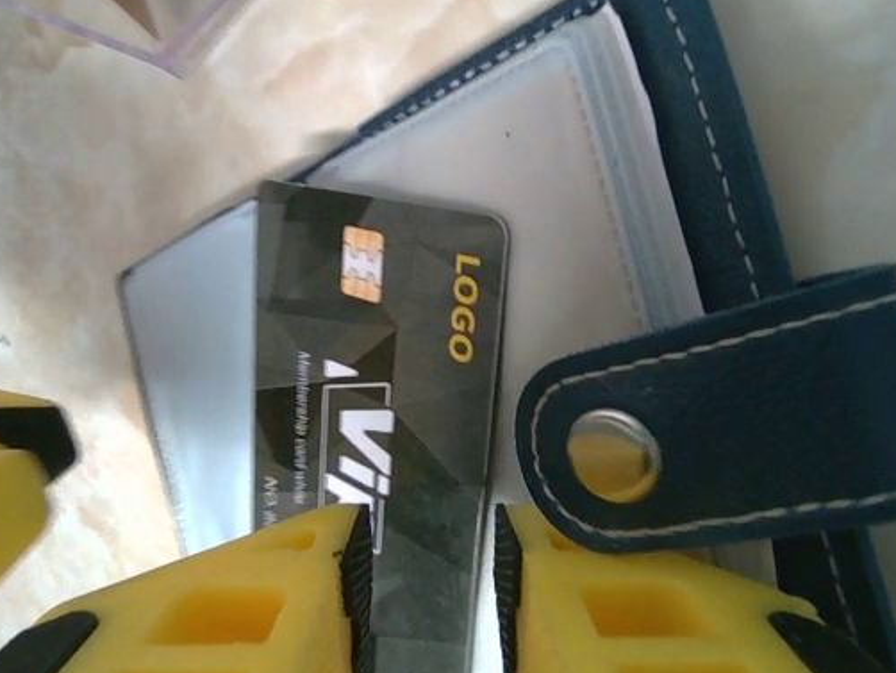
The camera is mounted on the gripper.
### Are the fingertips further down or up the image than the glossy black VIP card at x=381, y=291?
down

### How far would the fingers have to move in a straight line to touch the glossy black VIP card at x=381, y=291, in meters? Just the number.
0.036

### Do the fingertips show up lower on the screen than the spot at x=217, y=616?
no

